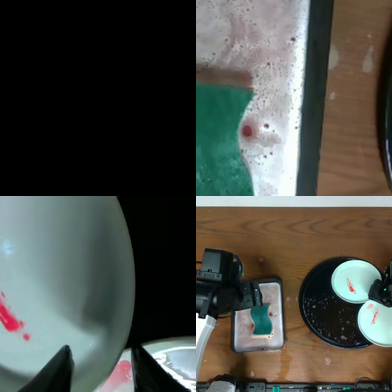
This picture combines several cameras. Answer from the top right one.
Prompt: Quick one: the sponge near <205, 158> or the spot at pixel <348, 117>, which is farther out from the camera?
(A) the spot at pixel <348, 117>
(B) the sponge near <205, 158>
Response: A

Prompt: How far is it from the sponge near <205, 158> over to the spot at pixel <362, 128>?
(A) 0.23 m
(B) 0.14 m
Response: B

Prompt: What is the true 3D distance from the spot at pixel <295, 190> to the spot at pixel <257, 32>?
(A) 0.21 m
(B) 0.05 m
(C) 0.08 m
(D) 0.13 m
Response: D

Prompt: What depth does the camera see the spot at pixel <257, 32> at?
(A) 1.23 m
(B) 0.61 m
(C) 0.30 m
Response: C

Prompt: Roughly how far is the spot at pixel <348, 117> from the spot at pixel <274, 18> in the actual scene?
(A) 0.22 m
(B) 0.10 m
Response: B

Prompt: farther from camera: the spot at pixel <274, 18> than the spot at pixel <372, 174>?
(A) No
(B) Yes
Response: A

